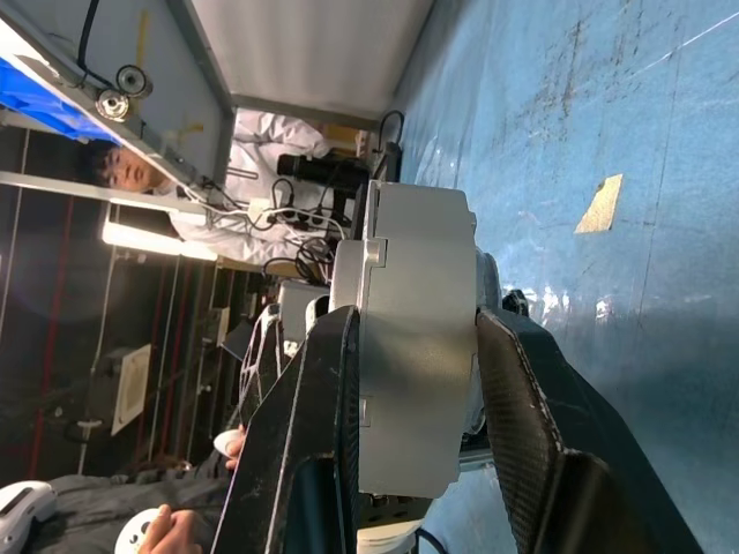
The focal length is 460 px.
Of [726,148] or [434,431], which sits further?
[726,148]

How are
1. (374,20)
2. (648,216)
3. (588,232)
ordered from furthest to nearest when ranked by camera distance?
(374,20)
(588,232)
(648,216)

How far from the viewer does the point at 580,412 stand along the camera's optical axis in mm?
64

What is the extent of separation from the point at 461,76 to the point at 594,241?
1.054 feet

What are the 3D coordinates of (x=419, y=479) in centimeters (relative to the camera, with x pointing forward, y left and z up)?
(10.7, -1.3, -4.8)

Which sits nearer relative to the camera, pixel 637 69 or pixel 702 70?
pixel 702 70

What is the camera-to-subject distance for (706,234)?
0.142m

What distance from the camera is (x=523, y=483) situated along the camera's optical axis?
7.0cm

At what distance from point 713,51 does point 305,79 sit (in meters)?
0.873

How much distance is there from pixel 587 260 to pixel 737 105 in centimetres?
7.8

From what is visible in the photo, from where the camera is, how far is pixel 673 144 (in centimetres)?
16.0

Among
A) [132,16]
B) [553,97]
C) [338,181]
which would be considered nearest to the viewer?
[553,97]

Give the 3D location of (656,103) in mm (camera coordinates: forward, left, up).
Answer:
(171, -111, 67)

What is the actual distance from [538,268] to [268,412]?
0.658 ft

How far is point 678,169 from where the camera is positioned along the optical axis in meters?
0.157

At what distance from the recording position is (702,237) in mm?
143

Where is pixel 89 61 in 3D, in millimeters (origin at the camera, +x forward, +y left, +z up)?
(423, 265, 207)

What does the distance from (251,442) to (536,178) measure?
0.235 meters

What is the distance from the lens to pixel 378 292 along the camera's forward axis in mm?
99

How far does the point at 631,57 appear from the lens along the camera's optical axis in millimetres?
189

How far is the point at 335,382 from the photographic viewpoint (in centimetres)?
7.0

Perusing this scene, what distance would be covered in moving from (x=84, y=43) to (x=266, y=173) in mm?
730

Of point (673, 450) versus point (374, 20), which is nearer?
point (673, 450)
